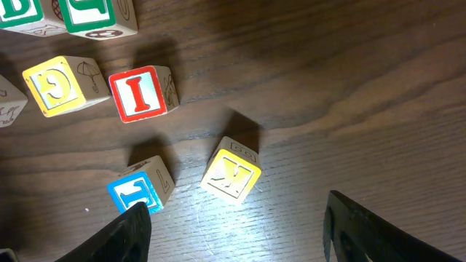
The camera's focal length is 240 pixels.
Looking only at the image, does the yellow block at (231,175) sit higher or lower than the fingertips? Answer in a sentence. In the image, the yellow block at (231,175) appears higher than the fingertips.
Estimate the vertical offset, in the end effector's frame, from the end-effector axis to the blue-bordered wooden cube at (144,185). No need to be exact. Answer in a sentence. The gripper's vertical error to the blue-bordered wooden cube at (144,185), expressed in its own frame, is 3 centimeters down.
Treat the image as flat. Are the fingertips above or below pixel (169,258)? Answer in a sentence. The fingertips appear above pixel (169,258) in the image.
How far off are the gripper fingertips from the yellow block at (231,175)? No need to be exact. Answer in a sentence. Right now, the yellow block at (231,175) is 6 centimeters from the gripper tips.
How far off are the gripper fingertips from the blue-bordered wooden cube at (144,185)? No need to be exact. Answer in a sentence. Right now, the blue-bordered wooden cube at (144,185) is 8 centimeters from the gripper tips.
